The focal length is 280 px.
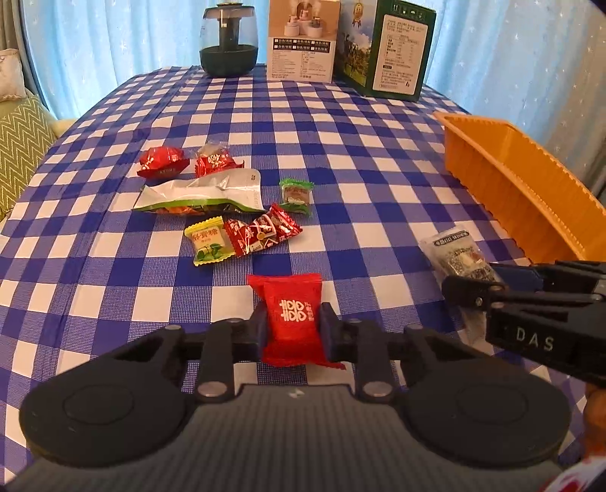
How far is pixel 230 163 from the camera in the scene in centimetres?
26.6

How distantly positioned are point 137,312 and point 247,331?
11.1cm

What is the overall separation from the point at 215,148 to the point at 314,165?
0.108 meters

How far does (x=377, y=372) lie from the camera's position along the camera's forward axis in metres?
0.066

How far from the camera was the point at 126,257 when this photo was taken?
0.642 ft

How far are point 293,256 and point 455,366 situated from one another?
157mm

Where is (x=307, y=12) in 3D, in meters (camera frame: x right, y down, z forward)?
(0.023, -0.423, 0.401)

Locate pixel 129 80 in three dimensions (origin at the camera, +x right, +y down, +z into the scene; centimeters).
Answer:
(-41.8, -40.1, 54.1)

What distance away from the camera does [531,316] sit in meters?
0.089

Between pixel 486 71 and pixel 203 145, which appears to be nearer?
pixel 203 145

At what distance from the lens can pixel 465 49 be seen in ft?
1.960

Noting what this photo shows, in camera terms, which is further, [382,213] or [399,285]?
[382,213]

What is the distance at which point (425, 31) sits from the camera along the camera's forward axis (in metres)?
0.371

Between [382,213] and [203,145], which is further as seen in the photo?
[203,145]

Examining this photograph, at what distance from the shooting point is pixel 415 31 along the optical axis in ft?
1.217

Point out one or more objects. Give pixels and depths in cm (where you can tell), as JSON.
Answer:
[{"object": "green-and-white pouch", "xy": [201, 193], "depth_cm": 22.0}, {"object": "dark glass jar", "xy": [229, 42]}, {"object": "white box", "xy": [303, 42], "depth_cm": 44.7}, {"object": "red snack packet", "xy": [289, 303], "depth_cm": 14.4}, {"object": "green box", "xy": [394, 49], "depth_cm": 39.8}]

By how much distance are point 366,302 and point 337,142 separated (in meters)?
0.219

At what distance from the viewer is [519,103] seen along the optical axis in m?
0.635
